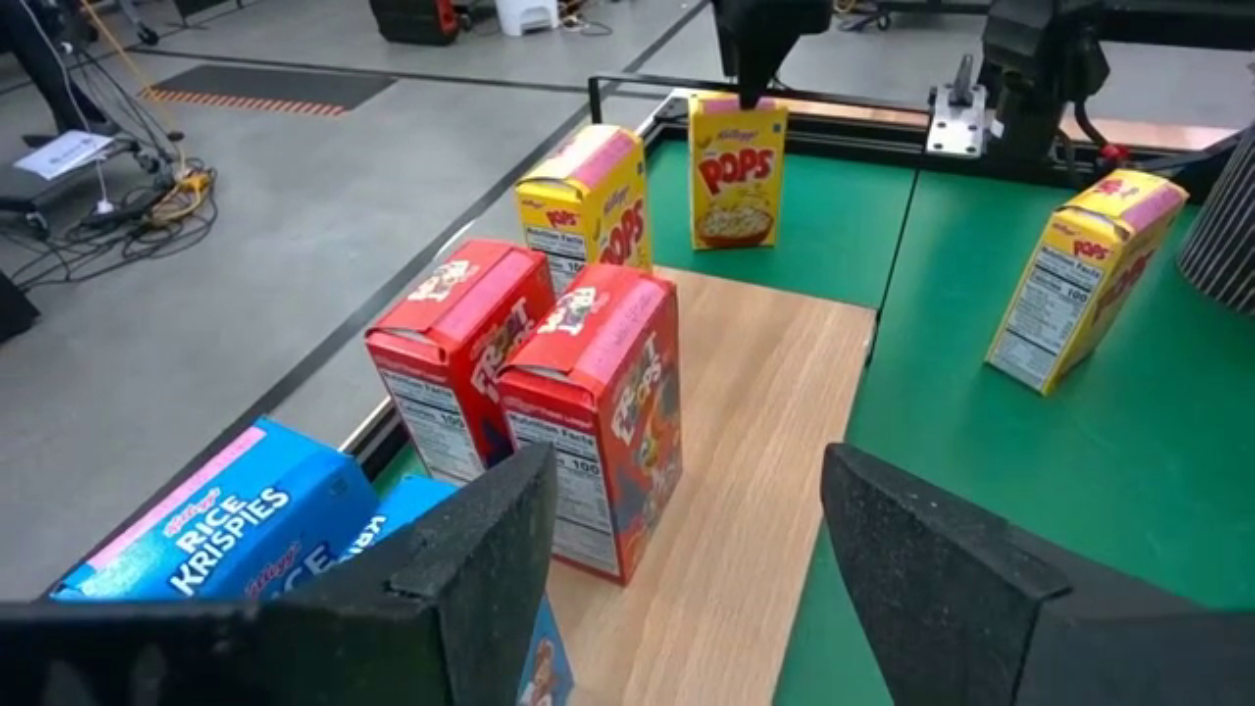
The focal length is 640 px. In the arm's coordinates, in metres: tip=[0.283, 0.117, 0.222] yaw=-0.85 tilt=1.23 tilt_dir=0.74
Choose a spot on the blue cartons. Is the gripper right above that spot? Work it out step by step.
Blue cartons: pixel (214, 540)
Spot straight below the gripper: below the image
Gap right in the image ≈ -0.130 m
Gap up in the image ≈ 0.031 m
Image right, in the arm's axes = (cos(yaw), sin(yaw)) = (cos(-0.85), sin(-0.85)) = (0.660, -0.751)
Image up, in the arm's axes = (-sin(yaw), cos(yaw)) = (0.751, 0.660)
Move = gap right × image right + gap up × image up = -0.130 × (0.660, -0.751) + 0.031 × (0.751, 0.660) = (-0.063, 0.118) m
New position = tip + move = (0.283, 0.117) + (-0.063, 0.118) = (0.220, 0.235) m
Length of the move = √((-0.063)² + 0.118²) = 0.134 m
Lined up (within 0.02 m)? 0.134 ≥ 0.02, so no
